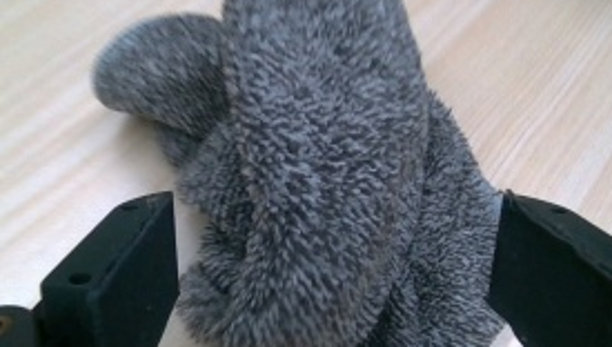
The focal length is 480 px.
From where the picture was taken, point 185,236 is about 6.4 inches away.
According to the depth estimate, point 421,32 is 8.9 inches from the camera.
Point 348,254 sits 4.7 inches from the camera.
